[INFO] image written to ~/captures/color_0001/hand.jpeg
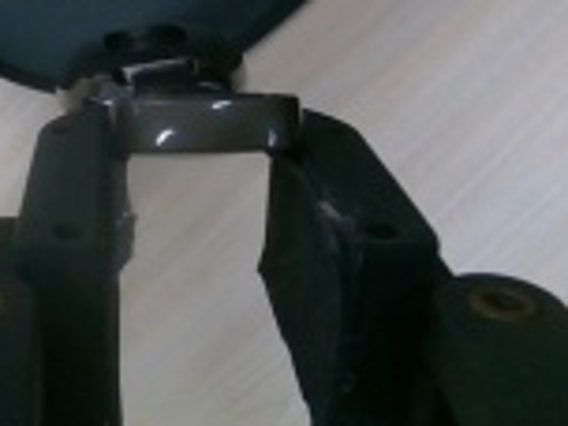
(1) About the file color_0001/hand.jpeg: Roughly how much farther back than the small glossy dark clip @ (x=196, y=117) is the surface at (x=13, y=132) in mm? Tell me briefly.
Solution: The surface at (x=13, y=132) sits 161 mm further back.
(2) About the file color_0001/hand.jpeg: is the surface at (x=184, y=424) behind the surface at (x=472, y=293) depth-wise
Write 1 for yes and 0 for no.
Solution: 1
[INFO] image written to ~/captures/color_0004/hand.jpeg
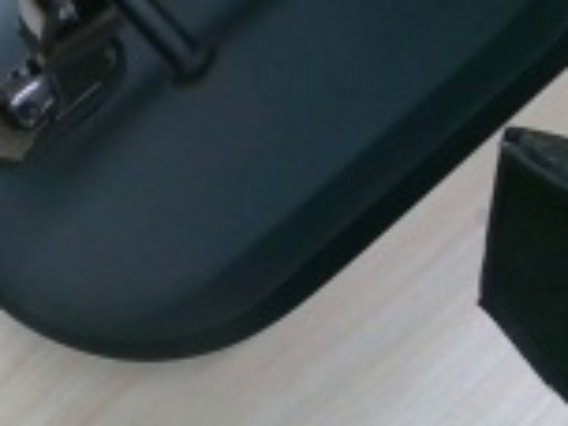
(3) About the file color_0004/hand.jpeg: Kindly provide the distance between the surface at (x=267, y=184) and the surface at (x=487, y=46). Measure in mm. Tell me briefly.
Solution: It comes to 102 mm.
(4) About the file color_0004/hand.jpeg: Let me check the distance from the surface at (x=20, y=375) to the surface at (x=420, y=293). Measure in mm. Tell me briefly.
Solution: roughly 146 mm
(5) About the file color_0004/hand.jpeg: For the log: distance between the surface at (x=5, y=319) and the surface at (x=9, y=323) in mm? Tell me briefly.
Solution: Just about 2 mm.
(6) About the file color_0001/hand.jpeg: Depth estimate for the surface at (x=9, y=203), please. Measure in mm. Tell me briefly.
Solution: The surface at (x=9, y=203) sits about 271 mm away.
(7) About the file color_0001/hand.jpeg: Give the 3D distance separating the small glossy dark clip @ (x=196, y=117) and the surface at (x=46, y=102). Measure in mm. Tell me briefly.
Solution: I'd say 177 mm.
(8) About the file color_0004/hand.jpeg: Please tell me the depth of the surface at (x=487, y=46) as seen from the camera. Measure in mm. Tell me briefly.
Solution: Around 323 mm.
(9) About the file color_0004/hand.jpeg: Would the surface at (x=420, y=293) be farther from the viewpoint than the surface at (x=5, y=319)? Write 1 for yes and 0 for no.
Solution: 1
